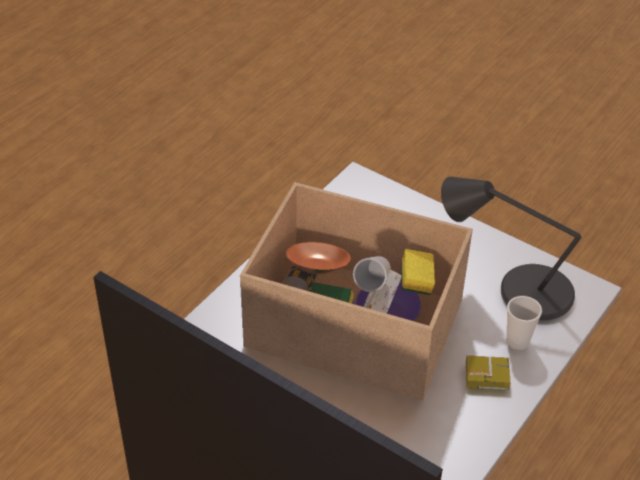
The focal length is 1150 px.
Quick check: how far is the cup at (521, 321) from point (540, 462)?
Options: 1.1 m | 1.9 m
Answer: 1.1 m
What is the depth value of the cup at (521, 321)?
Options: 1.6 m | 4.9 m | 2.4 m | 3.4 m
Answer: 2.4 m
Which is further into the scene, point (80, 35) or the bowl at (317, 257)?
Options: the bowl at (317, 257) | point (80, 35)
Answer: point (80, 35)
